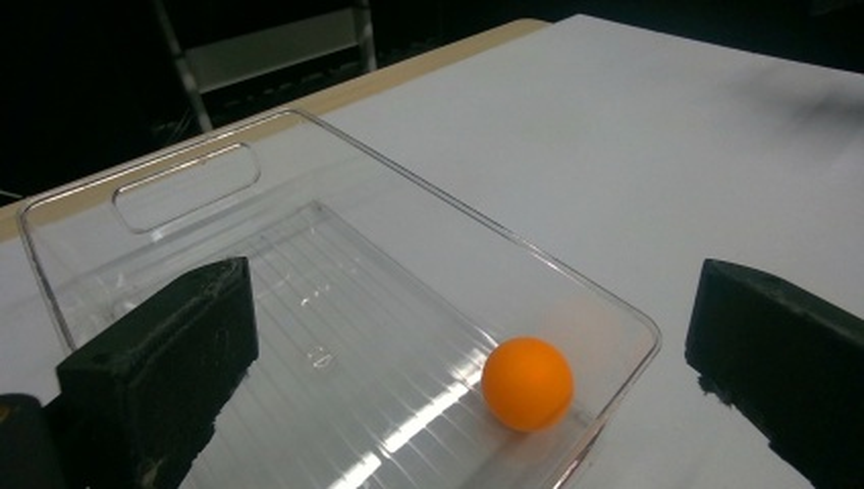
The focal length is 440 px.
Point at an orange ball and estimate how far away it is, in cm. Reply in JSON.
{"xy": [528, 386], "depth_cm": 18.8}
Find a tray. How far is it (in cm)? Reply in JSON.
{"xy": [398, 284], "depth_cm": 28.2}
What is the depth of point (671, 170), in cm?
37.2
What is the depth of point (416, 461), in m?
0.202
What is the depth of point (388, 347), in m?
0.247
